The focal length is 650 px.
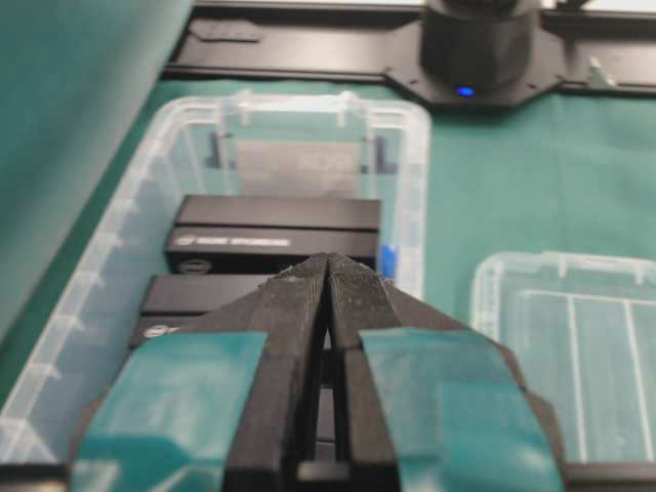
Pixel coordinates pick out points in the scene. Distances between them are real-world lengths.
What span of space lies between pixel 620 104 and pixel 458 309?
0.349 m

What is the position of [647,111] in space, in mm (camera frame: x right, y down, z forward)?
(353, -139, 691)

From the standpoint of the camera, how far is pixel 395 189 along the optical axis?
19.28 inches

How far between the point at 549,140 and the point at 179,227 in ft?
1.346

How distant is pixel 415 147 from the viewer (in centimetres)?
42.2

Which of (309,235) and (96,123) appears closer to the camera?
(309,235)

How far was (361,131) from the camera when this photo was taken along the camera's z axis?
458 mm

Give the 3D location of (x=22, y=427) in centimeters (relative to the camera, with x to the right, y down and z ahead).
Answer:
(-13.6, 8.6, 30.1)

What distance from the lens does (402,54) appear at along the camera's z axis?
2.478 feet

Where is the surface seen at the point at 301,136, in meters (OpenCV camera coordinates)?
(-0.010, -0.075, 0.467)

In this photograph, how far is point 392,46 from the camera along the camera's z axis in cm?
76.9

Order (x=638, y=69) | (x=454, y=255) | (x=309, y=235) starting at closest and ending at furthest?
1. (x=309, y=235)
2. (x=454, y=255)
3. (x=638, y=69)

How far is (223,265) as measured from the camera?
1.417 feet

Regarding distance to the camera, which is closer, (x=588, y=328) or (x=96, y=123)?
(x=588, y=328)

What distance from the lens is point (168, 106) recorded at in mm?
463

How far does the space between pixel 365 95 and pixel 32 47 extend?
1.137 feet

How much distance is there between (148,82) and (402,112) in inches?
15.90

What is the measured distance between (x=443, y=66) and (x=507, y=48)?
69 mm

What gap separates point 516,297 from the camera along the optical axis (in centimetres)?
51.8

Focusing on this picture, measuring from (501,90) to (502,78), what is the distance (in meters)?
0.015

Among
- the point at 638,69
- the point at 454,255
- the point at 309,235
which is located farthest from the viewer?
the point at 638,69

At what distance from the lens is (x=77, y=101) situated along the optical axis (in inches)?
24.12

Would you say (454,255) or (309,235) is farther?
(454,255)
